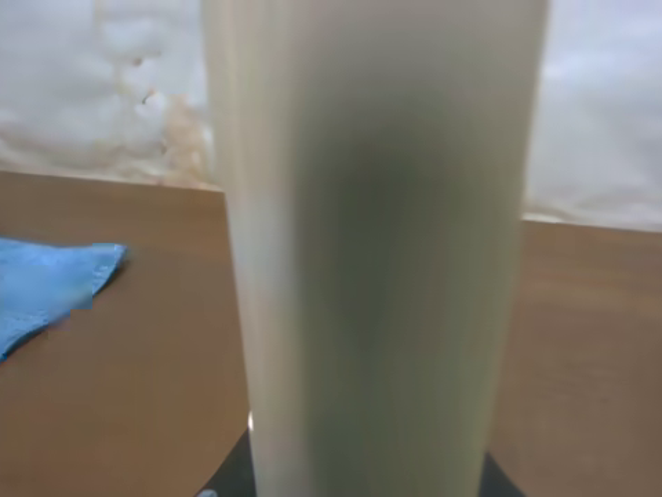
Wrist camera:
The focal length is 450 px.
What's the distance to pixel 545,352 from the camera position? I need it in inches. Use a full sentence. Looking through the camera, pixel 545,352 is about 11.7 inches away.
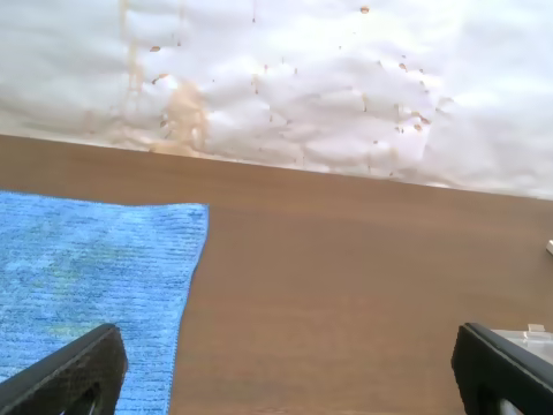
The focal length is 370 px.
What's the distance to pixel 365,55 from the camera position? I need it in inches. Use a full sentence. Looking through the camera, pixel 365,55 is about 21.8 inches away.
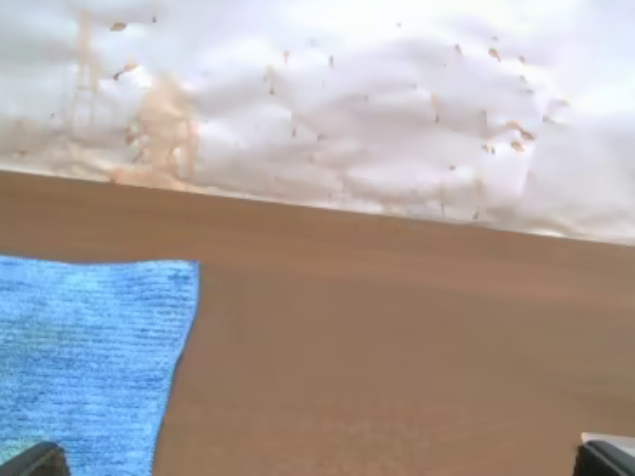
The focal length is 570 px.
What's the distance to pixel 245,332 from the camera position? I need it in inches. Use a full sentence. Looking through the camera, pixel 245,332 is about 16.4 inches away.
